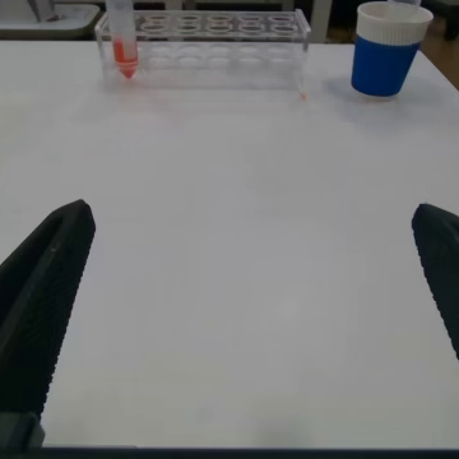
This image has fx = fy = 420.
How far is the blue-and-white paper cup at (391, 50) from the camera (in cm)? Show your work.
Actual size ≈ 6.5 cm
Edge pixels: (355, 47), (416, 52)
Size in the image = √((416 − 355)² + (52 − 47)²) = 61 px
Depth = focal length × actual size / size in the image = 420 × 6.5 / 61 = 44.8 cm
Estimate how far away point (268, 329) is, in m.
0.265
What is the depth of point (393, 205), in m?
0.356
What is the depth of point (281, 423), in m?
0.223
